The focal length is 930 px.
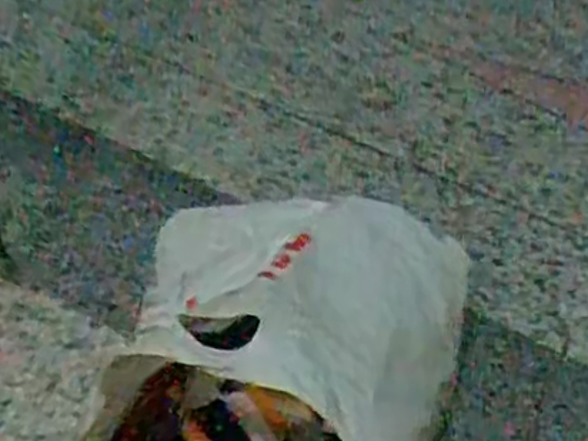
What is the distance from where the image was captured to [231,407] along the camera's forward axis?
2.935 ft

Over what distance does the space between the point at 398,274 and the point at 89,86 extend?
608 millimetres

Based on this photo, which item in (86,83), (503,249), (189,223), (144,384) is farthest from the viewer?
(86,83)

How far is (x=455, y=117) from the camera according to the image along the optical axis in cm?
135.7

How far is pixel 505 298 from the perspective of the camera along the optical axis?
1.11 meters

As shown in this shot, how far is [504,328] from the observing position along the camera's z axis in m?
1.06

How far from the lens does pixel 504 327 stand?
106.6cm

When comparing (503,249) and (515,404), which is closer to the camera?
(515,404)

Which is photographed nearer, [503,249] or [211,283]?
[211,283]

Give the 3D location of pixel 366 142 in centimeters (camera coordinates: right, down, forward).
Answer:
(10.7, -11.2, 134.6)

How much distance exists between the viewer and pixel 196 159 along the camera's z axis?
1312 millimetres

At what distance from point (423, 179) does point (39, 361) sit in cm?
55.3

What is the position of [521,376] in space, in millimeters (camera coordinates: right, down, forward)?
(252, 172, 997)

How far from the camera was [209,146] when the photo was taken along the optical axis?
1314mm

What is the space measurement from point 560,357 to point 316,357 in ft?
1.25

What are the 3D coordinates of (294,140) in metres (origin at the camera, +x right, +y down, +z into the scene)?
(0.005, -0.112, 1.345)

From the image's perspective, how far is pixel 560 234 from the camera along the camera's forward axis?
3.900 ft

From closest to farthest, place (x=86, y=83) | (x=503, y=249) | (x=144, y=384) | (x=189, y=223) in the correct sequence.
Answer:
(x=144, y=384) < (x=189, y=223) < (x=503, y=249) < (x=86, y=83)

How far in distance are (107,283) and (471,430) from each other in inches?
19.56

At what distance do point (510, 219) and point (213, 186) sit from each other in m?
0.41

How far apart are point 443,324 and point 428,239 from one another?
10.2 cm

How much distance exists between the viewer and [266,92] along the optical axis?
1.35 m

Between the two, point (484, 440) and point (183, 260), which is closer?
point (484, 440)
